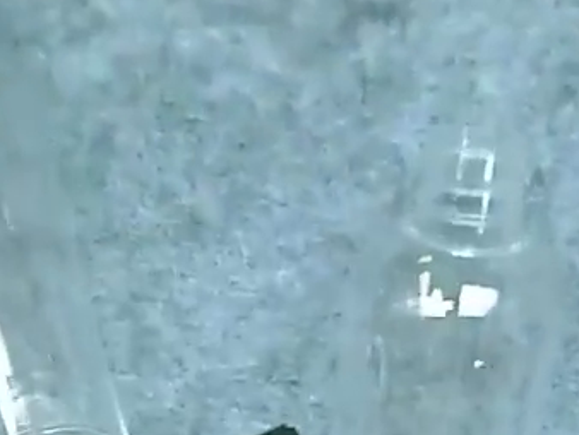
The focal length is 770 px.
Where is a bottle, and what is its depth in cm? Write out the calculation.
Position in the image: (447, 358)
Endpoints: (340, 379), (540, 420)
Size in the image = sqrt((540 - 340)^2 + (420 - 379)^2) = 204 px
Real size ≈ 4.7 cm
Distance from the camera = focal length * real size / size in the image = 770 * 4.7 / 204 = 17.7 cm
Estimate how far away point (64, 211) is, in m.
0.162
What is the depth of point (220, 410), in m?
0.181
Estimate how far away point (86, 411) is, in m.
0.184
